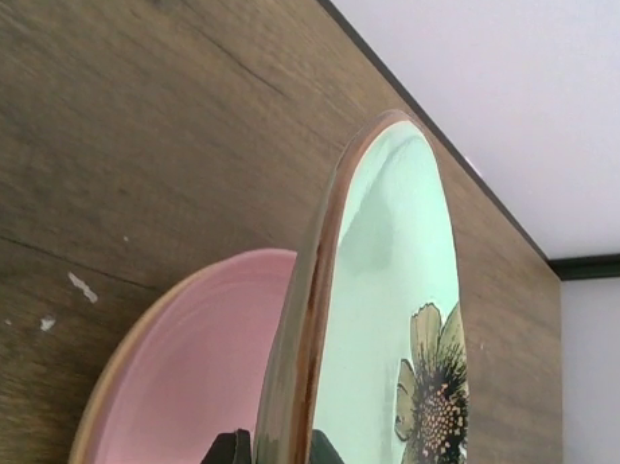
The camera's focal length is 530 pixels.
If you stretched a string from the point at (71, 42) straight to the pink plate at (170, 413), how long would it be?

15.4 cm

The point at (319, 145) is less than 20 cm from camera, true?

No

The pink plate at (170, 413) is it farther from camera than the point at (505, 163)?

No

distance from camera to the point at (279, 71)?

32.1 cm

